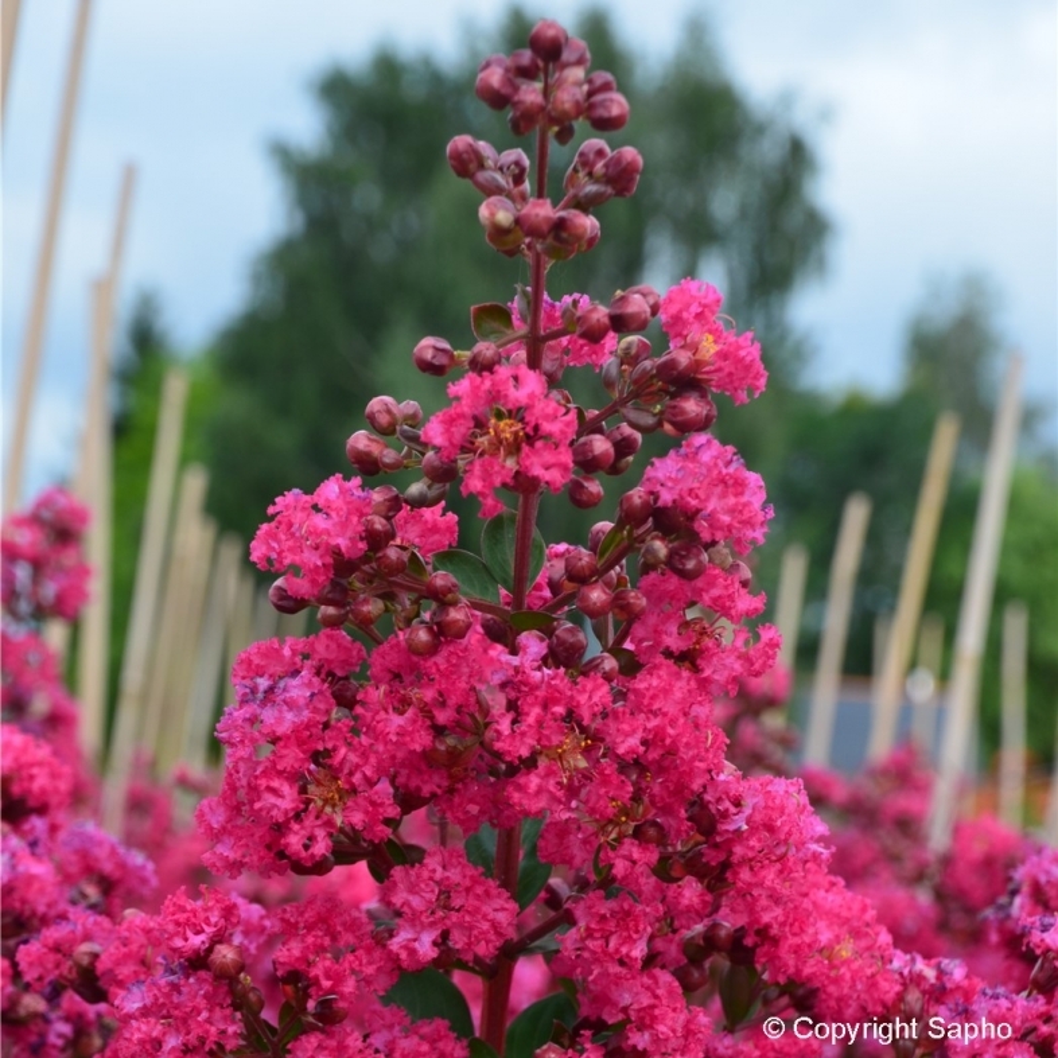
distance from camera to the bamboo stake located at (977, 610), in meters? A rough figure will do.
The camera sees the bamboo stake located at (977, 610) at a depth of 1.73 m.
